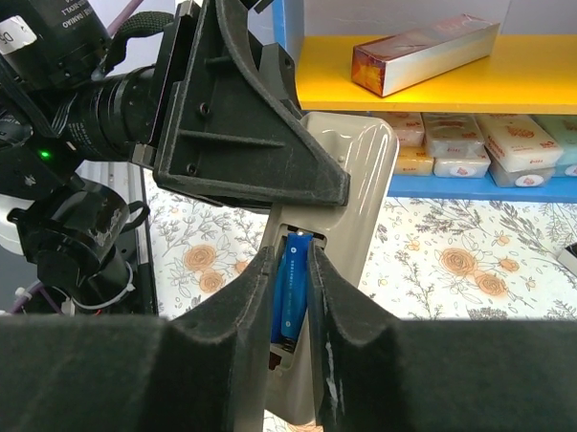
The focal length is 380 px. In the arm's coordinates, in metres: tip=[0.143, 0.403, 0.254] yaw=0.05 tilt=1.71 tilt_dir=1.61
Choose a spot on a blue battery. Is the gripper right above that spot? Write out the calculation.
Blue battery: pixel (292, 284)
Going straight down, the gripper lands at: (291, 267)
Offset right in the image ≈ 0.000 m
Offset up in the image ≈ -0.004 m
Image right, in the arm's axes = (cos(yaw), sin(yaw)) = (cos(0.05), sin(0.05)) = (0.999, 0.050)
Image up, in the arm's axes = (-sin(yaw), cos(yaw)) = (-0.050, 0.999)
Move = offset right · image right + offset up · image up = 0.000 · (0.999, 0.050) + (-0.004) · (-0.050, 0.999) = (0.000, -0.004) m
Goal = tip + move = (0.143, 0.403) + (0.000, -0.004) = (0.143, 0.399) m
Distance to move = √(0.000² + (-0.004)²) = 0.004 m
Lined up (within 0.02 m)? 0.004 < 0.02, so yes
